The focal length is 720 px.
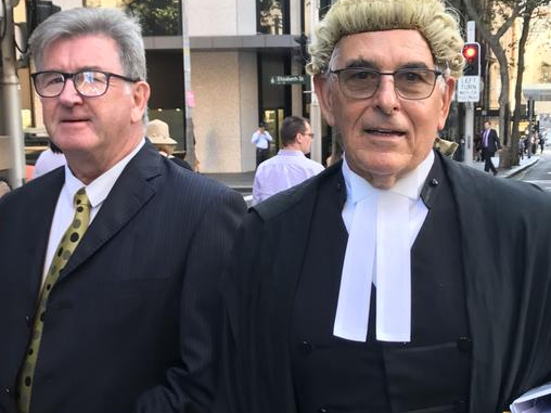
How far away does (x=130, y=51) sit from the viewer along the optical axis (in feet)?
6.73

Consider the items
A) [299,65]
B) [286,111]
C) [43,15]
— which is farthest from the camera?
[286,111]

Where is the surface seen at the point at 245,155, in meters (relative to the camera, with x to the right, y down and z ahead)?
(-1.05, -1.79, 25.43)

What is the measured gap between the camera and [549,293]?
1.58m

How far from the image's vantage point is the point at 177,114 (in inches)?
994

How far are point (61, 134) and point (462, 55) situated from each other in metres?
1.08

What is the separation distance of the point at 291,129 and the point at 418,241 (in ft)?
18.0

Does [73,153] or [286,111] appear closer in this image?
[73,153]

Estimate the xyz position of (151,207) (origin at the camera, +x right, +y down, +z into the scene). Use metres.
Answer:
(-0.35, 0.00, 2.04)

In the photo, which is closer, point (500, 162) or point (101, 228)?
point (101, 228)

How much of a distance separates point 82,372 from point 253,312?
20.9 inches

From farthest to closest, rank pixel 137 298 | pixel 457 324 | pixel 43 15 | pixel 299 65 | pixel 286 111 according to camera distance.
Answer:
1. pixel 286 111
2. pixel 299 65
3. pixel 43 15
4. pixel 137 298
5. pixel 457 324

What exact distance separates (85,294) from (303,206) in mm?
638

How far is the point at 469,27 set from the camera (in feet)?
48.3

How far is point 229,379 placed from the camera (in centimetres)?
180

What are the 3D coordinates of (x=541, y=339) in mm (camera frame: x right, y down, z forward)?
(588, 295, 1592)

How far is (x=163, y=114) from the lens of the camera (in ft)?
82.9

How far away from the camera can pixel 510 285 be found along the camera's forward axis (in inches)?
63.0

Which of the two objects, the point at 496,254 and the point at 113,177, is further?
the point at 113,177

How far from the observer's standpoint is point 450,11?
1833 millimetres

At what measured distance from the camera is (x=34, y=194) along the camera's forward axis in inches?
88.0

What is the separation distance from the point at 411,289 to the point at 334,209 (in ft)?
0.90

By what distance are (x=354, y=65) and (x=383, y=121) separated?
144 millimetres
